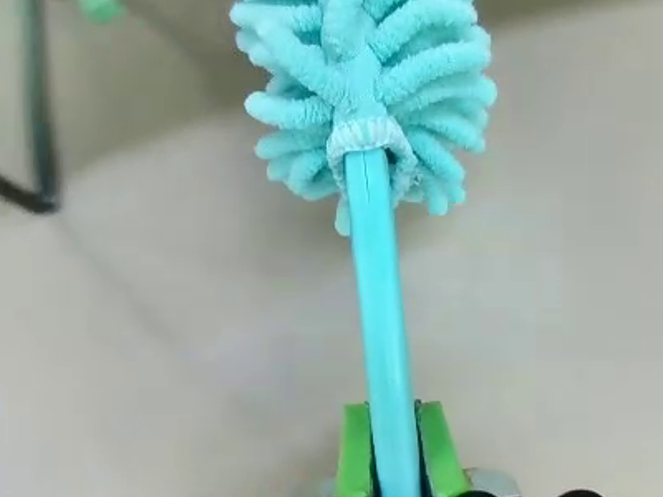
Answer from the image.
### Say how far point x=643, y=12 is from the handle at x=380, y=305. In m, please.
0.254

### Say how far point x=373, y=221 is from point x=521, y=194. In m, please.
0.149

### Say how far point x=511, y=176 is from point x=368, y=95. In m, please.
0.148

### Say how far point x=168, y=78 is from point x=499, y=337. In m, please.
0.197

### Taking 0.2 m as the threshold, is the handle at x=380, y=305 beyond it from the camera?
No.

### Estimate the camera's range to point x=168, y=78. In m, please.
0.282

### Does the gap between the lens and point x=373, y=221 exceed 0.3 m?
No.

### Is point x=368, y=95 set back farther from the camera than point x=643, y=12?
No.

